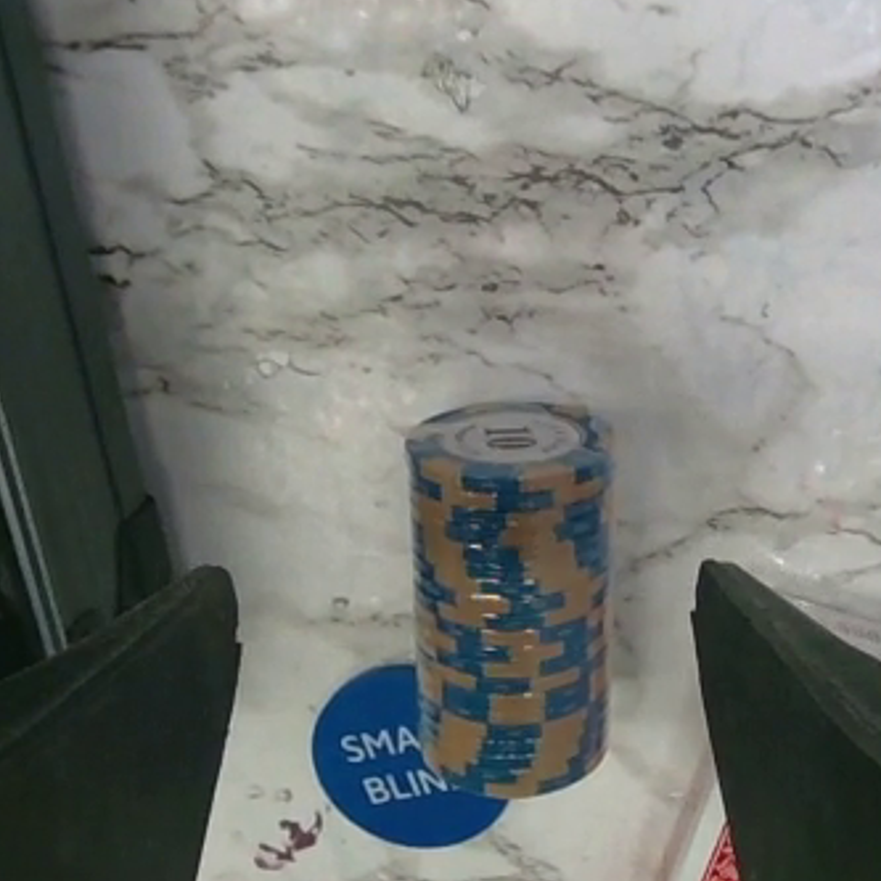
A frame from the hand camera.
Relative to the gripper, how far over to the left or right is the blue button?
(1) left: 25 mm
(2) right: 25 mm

1

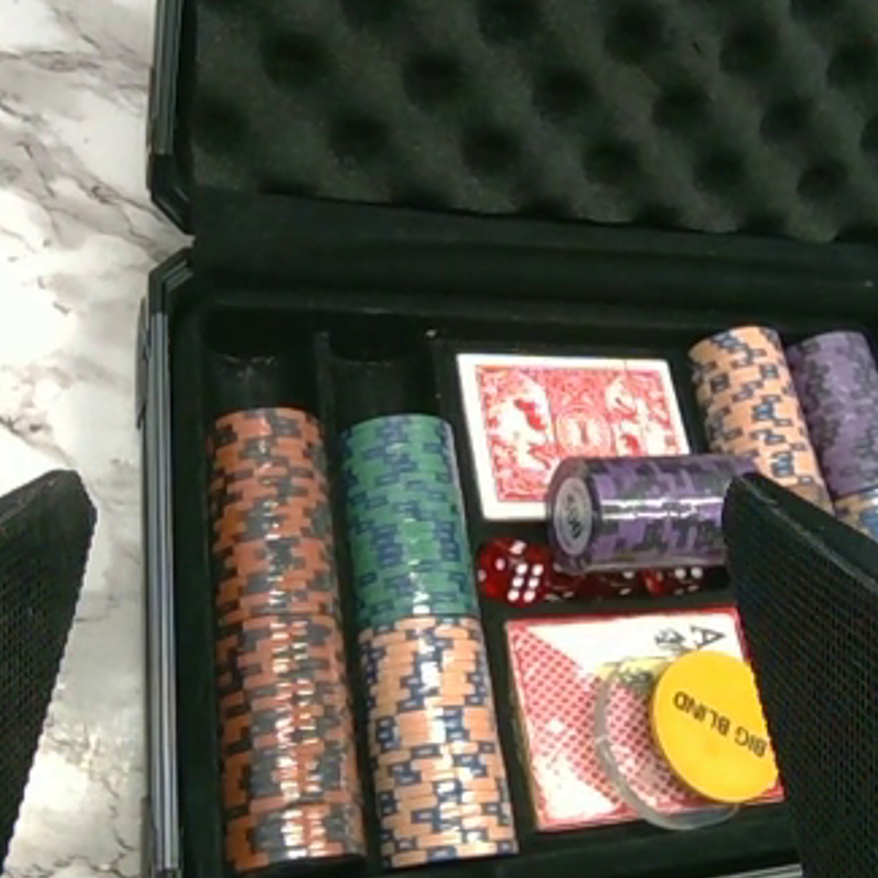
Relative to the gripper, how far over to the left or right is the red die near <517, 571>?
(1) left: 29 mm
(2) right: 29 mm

2

